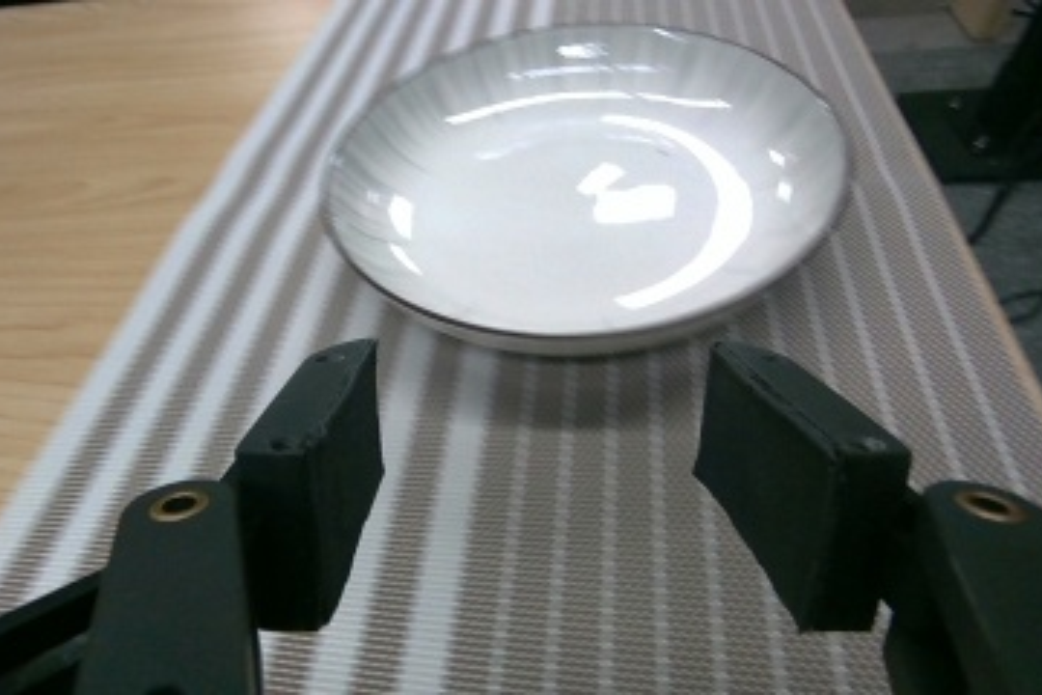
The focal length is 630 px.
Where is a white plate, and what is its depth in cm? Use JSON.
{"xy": [589, 180], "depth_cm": 25.1}
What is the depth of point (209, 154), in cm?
31.8
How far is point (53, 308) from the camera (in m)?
0.258
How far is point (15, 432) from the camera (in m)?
0.219
